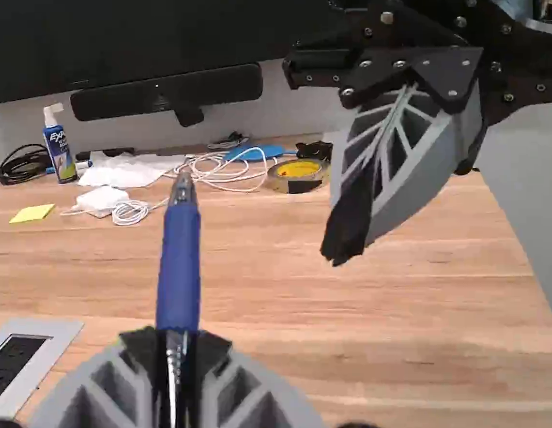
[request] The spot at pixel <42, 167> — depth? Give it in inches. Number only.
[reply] 47.6
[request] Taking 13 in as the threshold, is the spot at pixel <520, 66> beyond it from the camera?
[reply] nope
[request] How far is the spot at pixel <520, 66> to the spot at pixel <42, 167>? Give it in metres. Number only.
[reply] 1.252
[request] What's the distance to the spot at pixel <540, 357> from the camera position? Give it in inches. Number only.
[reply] 17.4
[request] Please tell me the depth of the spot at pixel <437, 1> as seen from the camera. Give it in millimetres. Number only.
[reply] 196
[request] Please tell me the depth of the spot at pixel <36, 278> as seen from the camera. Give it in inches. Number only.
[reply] 25.9
